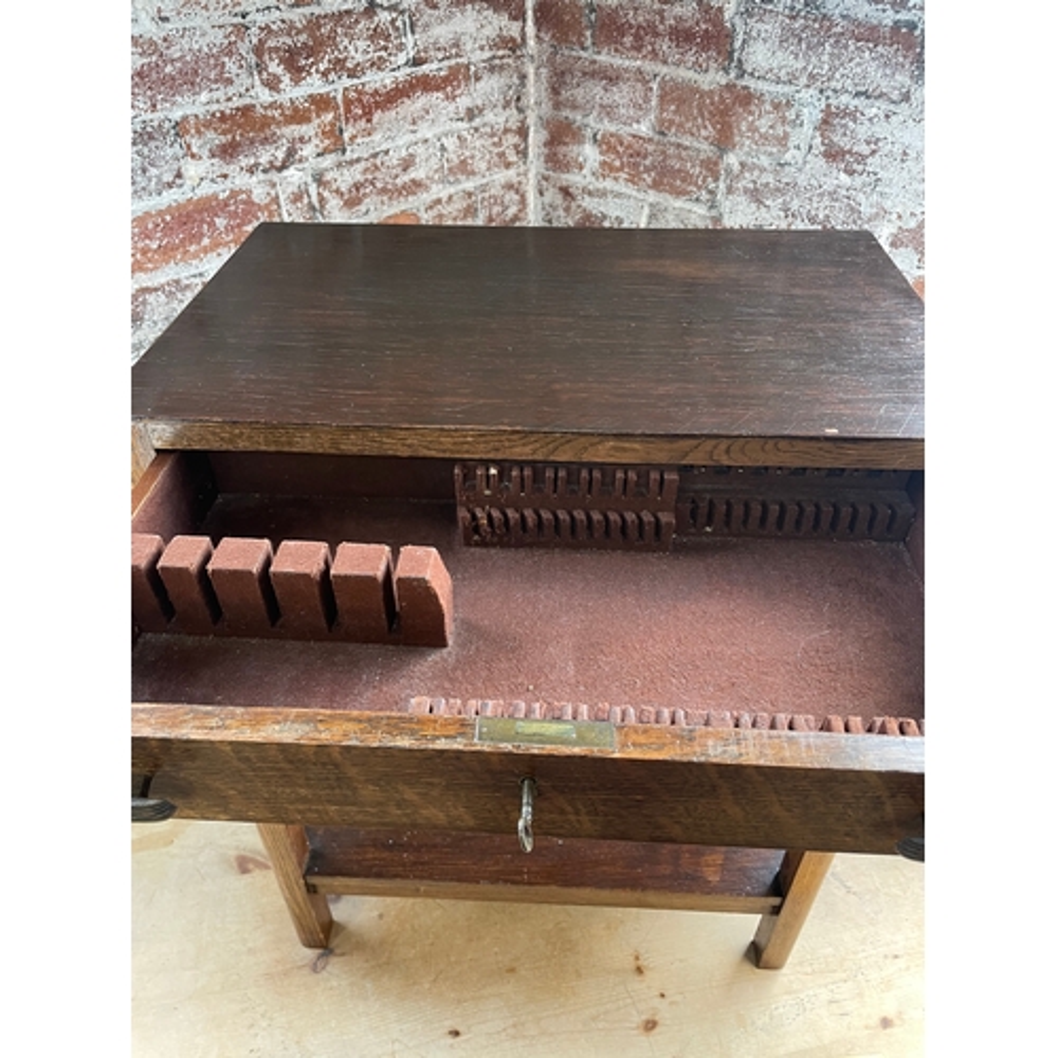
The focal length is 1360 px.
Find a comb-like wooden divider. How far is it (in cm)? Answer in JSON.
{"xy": [663, 718], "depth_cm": 80.5}
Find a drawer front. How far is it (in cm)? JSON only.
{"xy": [559, 769], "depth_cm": 70.1}
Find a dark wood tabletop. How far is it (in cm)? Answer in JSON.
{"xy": [544, 345], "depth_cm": 93.0}
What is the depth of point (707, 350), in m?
0.921
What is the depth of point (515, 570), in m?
0.921
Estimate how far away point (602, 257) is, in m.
1.049
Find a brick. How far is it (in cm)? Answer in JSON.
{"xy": [832, 53], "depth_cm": 119.3}
